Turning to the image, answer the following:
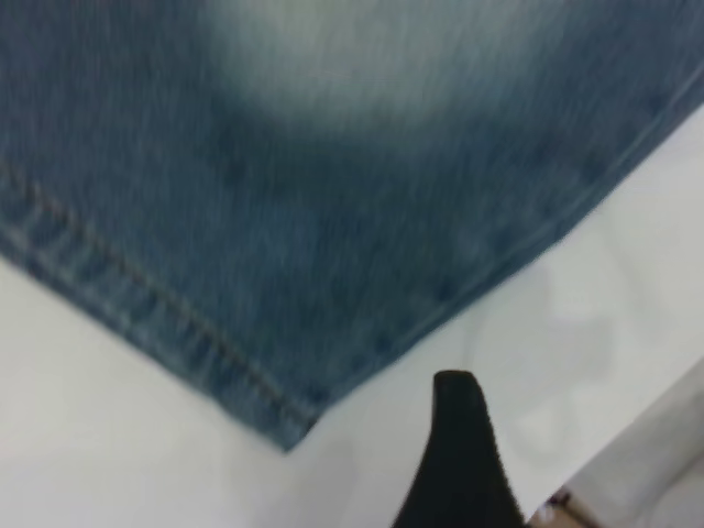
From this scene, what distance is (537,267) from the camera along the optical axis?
0.844ft

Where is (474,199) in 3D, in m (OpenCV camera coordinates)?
(0.042, -0.026, 0.244)

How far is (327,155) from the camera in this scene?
0.24 metres

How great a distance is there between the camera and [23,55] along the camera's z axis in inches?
8.52

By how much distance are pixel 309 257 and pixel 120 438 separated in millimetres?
98

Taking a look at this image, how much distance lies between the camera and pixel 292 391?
0.821 ft

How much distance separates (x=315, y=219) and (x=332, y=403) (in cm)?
7.1

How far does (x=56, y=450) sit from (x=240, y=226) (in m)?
0.11

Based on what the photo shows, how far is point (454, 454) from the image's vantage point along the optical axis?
95 millimetres

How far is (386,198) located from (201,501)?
13.6 cm

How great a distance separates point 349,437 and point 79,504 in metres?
0.10

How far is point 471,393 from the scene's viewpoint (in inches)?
4.67

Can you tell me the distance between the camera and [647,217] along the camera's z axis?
25.8 cm

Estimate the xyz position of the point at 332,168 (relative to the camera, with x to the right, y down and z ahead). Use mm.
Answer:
(-9, -36, 239)

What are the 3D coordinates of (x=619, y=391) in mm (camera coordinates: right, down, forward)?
(105, 48, 273)

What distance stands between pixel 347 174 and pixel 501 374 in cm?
9.9

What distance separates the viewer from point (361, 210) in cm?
24.3

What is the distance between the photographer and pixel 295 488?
26.6 cm
